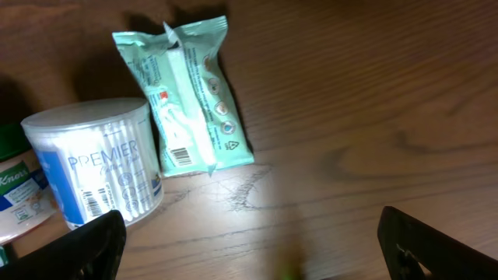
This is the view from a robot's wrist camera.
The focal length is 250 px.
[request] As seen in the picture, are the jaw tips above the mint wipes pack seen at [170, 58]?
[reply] no
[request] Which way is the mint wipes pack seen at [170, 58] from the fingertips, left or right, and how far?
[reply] 5.6cm left
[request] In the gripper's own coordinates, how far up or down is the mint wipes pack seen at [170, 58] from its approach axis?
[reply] 4.8cm up
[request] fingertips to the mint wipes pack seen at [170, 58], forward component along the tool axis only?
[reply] 11.6cm
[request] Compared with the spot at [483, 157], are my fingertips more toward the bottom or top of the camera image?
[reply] bottom
